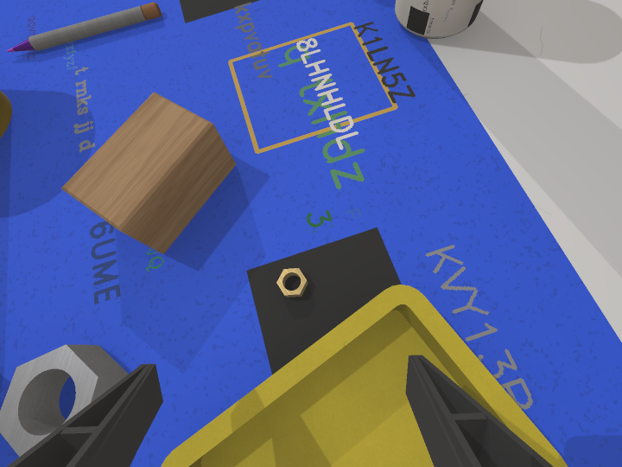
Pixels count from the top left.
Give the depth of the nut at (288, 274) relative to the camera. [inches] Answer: 6.2 inches
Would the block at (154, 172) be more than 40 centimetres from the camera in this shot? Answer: no
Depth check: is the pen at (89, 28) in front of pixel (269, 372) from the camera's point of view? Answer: no
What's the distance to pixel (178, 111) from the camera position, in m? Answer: 0.155 metres
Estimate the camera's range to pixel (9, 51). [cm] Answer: 23.2 centimetres
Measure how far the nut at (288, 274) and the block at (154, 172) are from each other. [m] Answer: 0.078 metres
